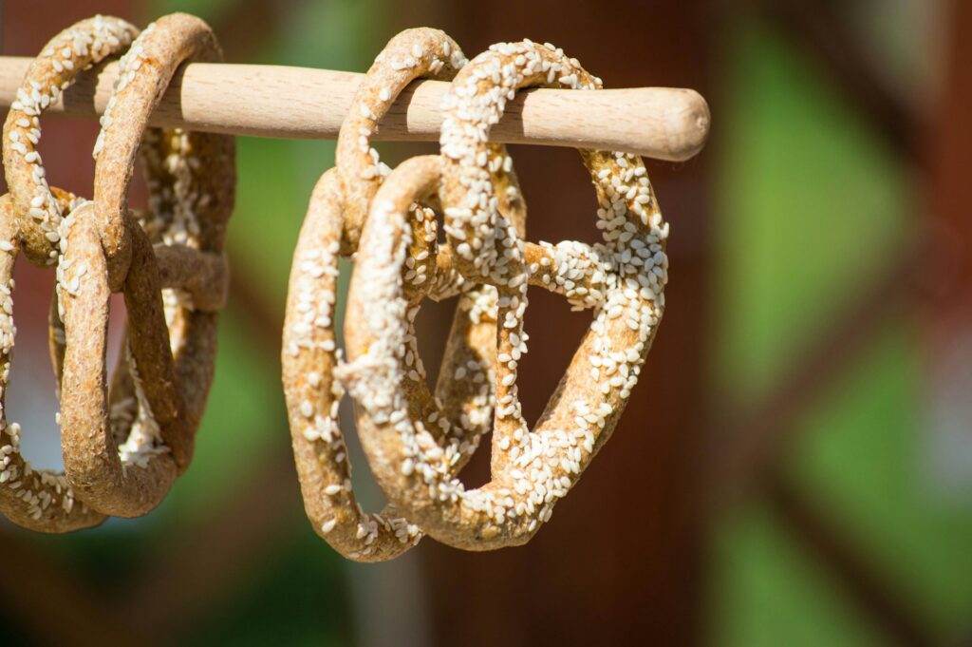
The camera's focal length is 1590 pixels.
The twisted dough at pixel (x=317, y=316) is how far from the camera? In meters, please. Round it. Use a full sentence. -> The depth at the twisted dough at pixel (x=317, y=316) is 0.30 m.
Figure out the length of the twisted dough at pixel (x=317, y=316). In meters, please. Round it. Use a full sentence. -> Measured end to end, the twisted dough at pixel (x=317, y=316) is approximately 0.10 m.
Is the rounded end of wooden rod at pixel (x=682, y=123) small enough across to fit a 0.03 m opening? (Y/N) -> Y
